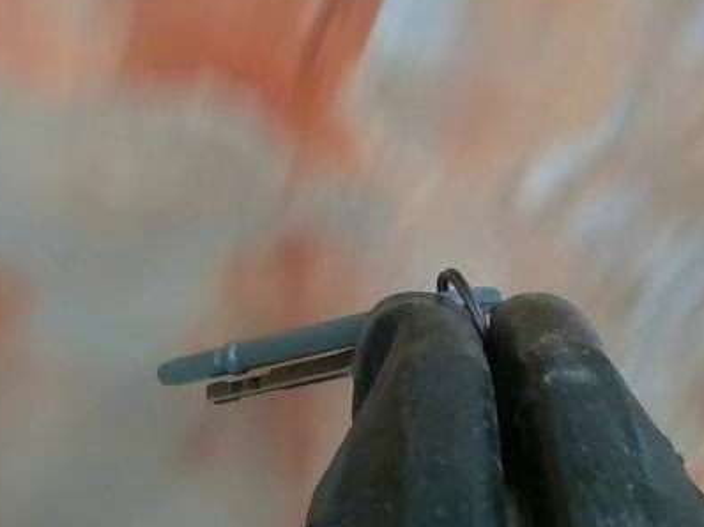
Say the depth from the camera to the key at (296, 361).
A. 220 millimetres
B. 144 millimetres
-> B. 144 millimetres
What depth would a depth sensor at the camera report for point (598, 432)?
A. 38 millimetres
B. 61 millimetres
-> B. 61 millimetres
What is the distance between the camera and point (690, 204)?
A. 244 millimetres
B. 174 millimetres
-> B. 174 millimetres
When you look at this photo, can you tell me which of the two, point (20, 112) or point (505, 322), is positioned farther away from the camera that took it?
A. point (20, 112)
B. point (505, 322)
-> A. point (20, 112)
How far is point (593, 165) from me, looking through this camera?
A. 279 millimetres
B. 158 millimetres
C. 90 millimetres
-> B. 158 millimetres
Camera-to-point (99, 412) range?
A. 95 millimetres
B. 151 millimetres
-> B. 151 millimetres
